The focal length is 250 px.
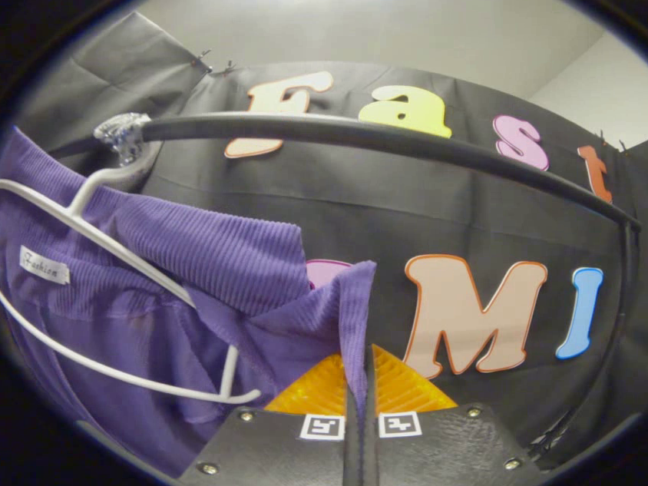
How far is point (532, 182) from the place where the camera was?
0.369 ft

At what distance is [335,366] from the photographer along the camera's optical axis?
0.11 m

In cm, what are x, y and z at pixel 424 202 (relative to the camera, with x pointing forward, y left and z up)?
(45.3, -20.0, 9.4)

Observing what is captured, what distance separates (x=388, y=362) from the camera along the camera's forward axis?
111 millimetres

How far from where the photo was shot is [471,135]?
49.9 cm

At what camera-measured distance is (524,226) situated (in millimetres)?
414

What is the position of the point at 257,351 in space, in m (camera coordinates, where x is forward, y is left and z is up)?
(0.153, 0.049, -0.085)

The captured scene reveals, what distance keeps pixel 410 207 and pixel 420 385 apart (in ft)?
1.37

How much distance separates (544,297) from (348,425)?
0.58 m

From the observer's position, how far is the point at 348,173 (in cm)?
48.9

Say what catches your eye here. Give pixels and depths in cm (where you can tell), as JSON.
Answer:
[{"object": "rail", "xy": [401, 139], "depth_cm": 11.3}, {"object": "white hanger", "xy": [94, 243]}, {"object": "garment", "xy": [186, 269], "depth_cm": 14.1}]

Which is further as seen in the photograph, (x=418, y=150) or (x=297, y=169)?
(x=297, y=169)

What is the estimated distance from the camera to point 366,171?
486mm

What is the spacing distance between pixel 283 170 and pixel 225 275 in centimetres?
42.2

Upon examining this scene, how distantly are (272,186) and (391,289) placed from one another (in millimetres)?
341

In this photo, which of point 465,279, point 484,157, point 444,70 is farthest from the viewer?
point 444,70

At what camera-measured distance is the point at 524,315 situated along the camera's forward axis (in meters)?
0.37

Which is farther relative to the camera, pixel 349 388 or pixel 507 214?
pixel 507 214
